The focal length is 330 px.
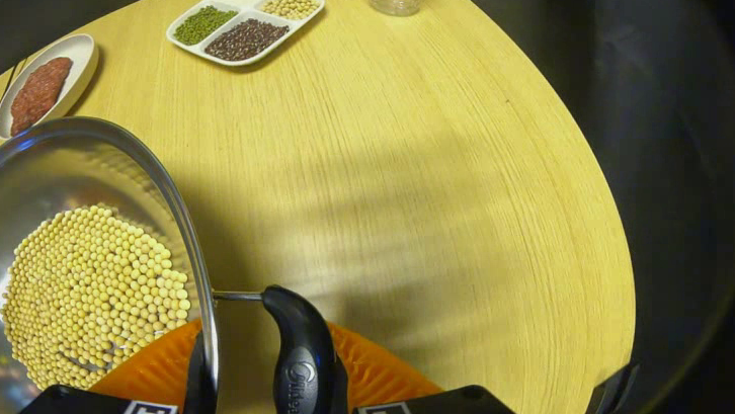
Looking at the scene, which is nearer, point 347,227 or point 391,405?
point 391,405

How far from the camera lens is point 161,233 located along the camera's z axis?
0.17 m

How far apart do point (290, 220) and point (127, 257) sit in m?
0.12

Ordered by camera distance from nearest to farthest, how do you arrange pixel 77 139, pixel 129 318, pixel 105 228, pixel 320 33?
pixel 77 139 < pixel 129 318 < pixel 105 228 < pixel 320 33

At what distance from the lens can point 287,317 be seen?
0.11 metres

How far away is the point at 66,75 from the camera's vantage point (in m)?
0.27

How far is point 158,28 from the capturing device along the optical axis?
31.5cm

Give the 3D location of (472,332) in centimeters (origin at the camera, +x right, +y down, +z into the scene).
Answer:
(7.9, 9.7, 20.6)

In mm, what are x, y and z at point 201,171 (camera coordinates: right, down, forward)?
(-134, -33, 240)

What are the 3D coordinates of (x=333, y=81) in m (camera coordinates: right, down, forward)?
(-0.025, -0.129, 0.277)

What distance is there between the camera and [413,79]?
28.2 centimetres

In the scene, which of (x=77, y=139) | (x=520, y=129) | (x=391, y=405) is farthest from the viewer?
(x=520, y=129)

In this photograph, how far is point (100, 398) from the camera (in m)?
0.05

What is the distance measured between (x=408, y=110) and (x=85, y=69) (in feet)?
1.25

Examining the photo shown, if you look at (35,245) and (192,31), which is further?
(192,31)

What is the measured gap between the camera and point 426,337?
204 millimetres

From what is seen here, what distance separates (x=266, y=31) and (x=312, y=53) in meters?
0.06

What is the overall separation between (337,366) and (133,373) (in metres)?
0.07

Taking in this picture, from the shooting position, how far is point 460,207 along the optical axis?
0.24 metres

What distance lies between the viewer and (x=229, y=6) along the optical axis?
0.991 ft

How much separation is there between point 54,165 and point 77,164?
0.081 feet

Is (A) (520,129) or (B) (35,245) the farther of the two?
(A) (520,129)

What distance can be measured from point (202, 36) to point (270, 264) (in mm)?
294
